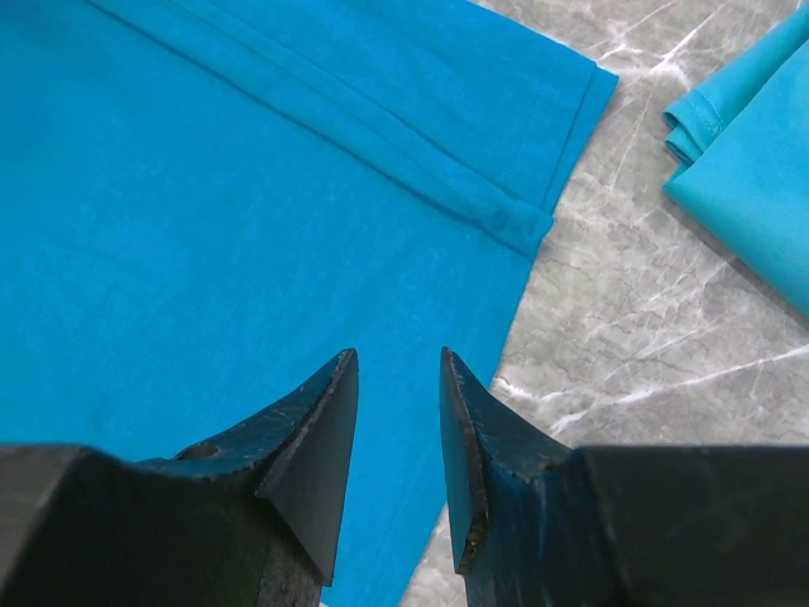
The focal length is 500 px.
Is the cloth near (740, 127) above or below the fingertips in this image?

above

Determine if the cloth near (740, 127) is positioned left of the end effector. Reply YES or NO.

NO

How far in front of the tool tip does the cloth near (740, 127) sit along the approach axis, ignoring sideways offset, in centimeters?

13.9

